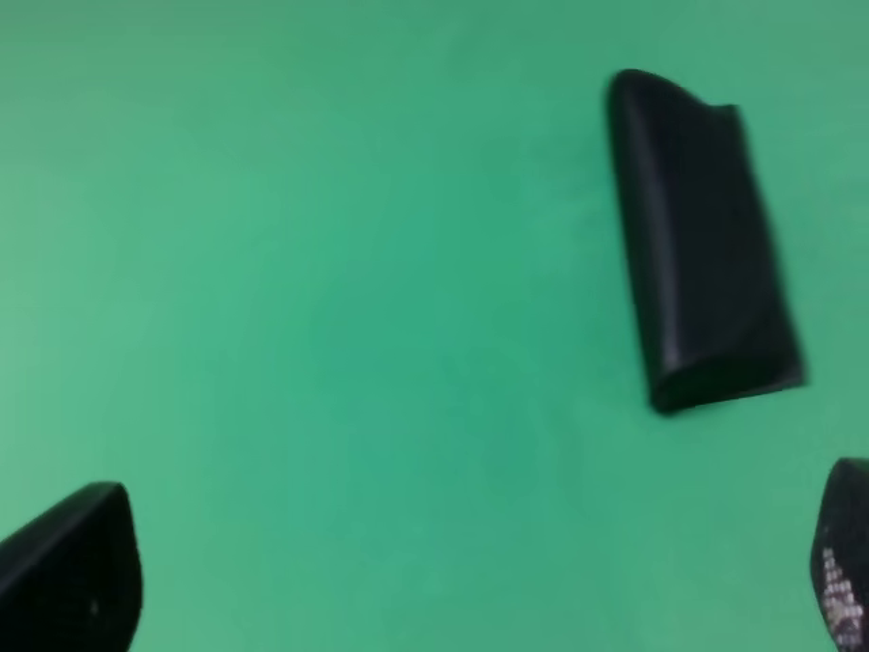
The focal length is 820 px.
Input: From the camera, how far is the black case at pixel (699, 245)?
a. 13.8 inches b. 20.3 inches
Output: a.
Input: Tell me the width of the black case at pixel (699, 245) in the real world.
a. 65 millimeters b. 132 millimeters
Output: a.
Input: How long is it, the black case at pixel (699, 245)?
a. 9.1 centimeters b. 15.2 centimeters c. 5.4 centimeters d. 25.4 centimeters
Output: b.
